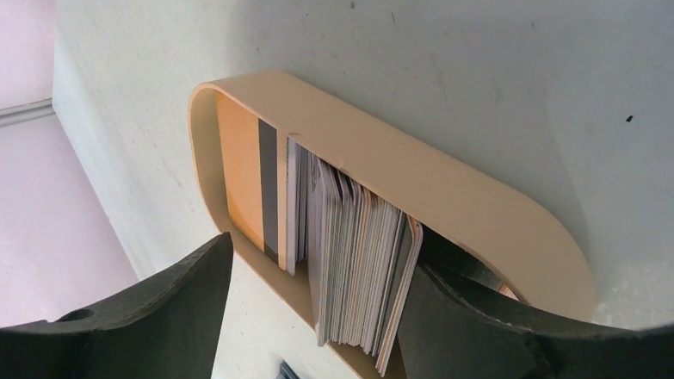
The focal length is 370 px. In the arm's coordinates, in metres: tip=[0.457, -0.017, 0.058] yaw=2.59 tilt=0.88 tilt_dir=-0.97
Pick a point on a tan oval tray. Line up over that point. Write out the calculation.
Tan oval tray: at (479, 213)
Where the gripper would land: (316, 235)
Offset right in the image ≈ 0.054 m
Offset up in the image ≈ 0.032 m
Image right, in the arm's axes = (cos(yaw), sin(yaw)) = (cos(2.59), sin(2.59)) = (-0.852, 0.524)
Image up, in the arm's axes = (-sin(yaw), cos(yaw)) = (-0.524, -0.852)
Move = offset right × image right + offset up × image up = 0.054 × (-0.852, 0.524) + 0.032 × (-0.524, -0.852) = (-0.063, 0.001) m
Goal = tip + move = (0.457, -0.017) + (-0.063, 0.001) = (0.394, -0.016) m
Length of the move = √((-0.063)² + 0.001²) = 0.063 m
Lined up to begin with (within 0.02 m)? 0.063 ≥ 0.02, so no
